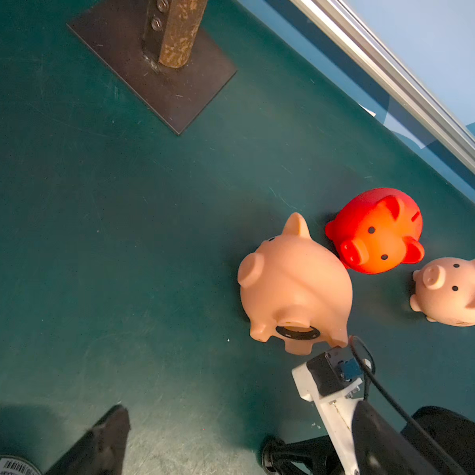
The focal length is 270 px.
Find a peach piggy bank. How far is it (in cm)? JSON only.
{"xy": [294, 281], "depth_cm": 23.9}
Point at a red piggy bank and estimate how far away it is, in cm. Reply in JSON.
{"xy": [373, 231], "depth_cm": 32.5}
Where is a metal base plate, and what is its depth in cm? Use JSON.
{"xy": [175, 91], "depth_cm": 31.0}
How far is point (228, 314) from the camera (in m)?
0.298
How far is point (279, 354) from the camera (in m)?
0.320
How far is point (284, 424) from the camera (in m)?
0.309
